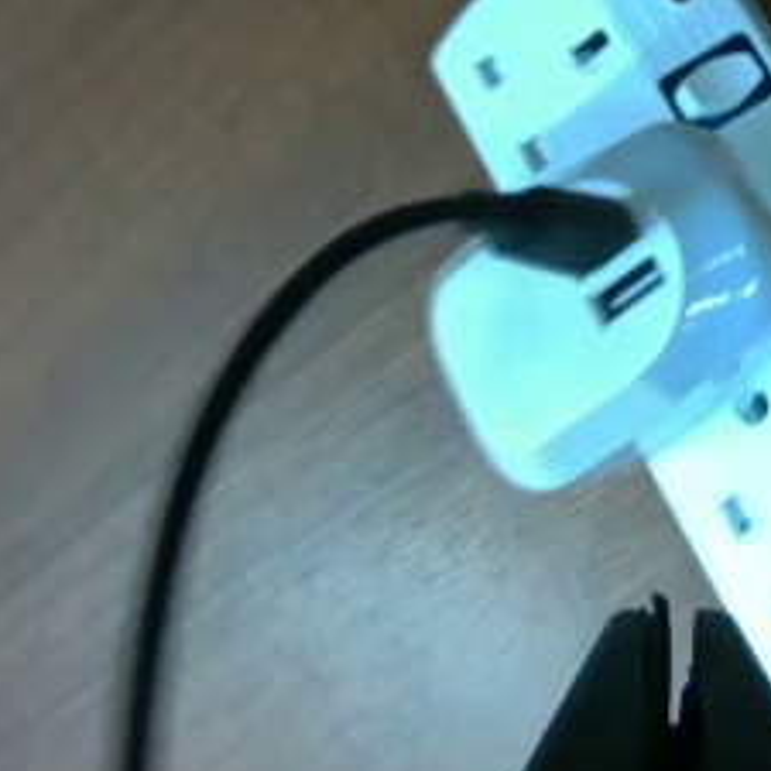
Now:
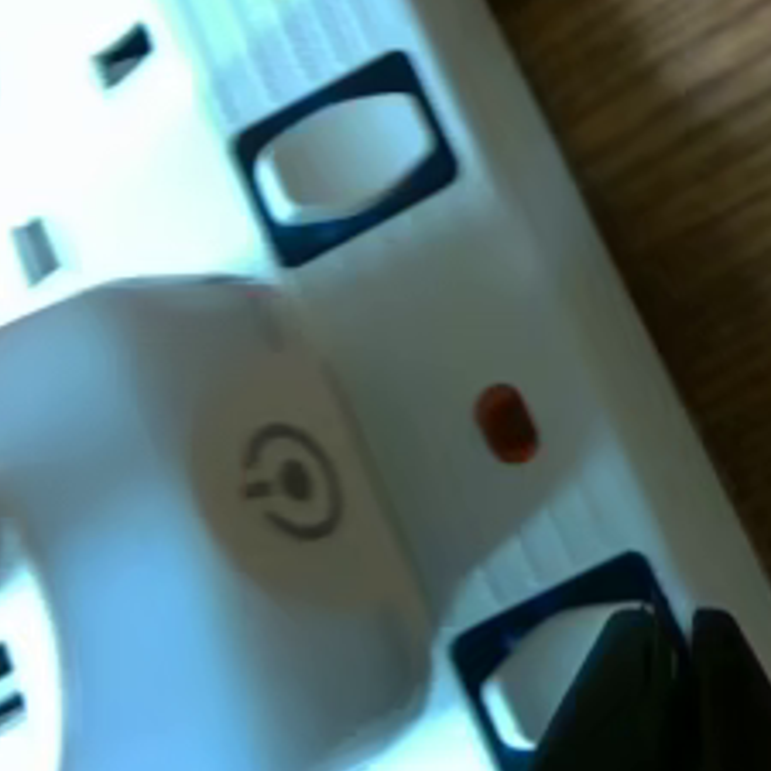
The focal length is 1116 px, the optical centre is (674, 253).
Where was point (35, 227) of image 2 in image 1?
[533, 143]
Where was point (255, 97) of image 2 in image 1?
[667, 60]
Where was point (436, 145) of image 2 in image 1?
[765, 75]
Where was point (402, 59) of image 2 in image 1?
[743, 36]
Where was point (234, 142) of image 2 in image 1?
[659, 82]
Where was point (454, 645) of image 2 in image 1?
out of view
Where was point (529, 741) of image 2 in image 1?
out of view
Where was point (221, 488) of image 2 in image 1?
[735, 190]
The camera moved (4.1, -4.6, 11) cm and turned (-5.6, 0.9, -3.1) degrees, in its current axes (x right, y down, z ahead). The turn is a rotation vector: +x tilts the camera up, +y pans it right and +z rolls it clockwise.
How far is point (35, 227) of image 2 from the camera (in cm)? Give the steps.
In image 1: (533, 143)
Lens distortion: small
Corrected for the turn = (533, 143) rotated by (5.6, -0.9, 3.1) degrees = (522, 23)
Shift in x = 522 - 35 = 487 px
Pixels from centre = 522 - 674 = -152 px
Depth = (focal length * move right - pixels from centre * move ahead) / shift = (1116 * 4.1 - (-152) * 11) / 487 = (4575.6 - (-1672)) / 487 = 6247.6 / 487 = 12.8 cm
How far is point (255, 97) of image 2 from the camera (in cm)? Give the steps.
In image 1: (667, 60)
Lens distortion: small
Corrected for the turn = (667, 60) rotated by (5.6, -0.9, 3.1) degrees = (663, -55)
Shift in x = 663 - 255 = 408 px
Pixels from centre = 663 - 674 = -11 px
Depth = (focal length * move right - pixels from centre * move ahead) / shift = (1116 * 4.1 - (-11) * 11) / 408 = (4575.6 - (-121)) / 408 = 4696.6 / 408 = 11.5 cm
